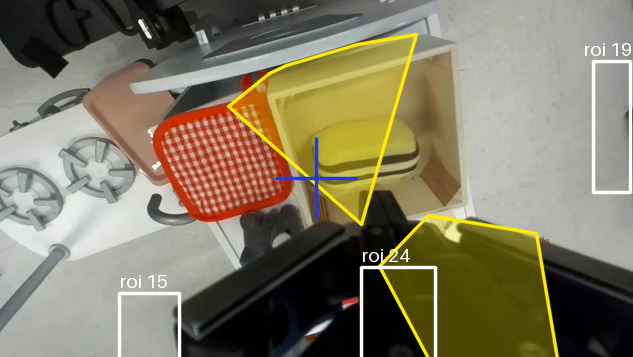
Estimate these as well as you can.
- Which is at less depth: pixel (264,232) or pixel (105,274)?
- Pixel (264,232)
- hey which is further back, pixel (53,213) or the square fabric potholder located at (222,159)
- Pixel (53,213)
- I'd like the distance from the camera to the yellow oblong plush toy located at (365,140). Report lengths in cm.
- Roughly 29.4 centimetres
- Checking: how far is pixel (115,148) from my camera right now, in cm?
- Roughly 69.8 centimetres
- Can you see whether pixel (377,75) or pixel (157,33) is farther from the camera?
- Pixel (157,33)
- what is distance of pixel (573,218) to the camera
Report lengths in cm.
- Roughly 143.3 centimetres
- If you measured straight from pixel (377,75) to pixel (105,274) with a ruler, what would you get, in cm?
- Roughly 146.8 centimetres
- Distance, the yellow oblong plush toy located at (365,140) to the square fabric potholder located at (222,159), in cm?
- Roughly 12.9 centimetres
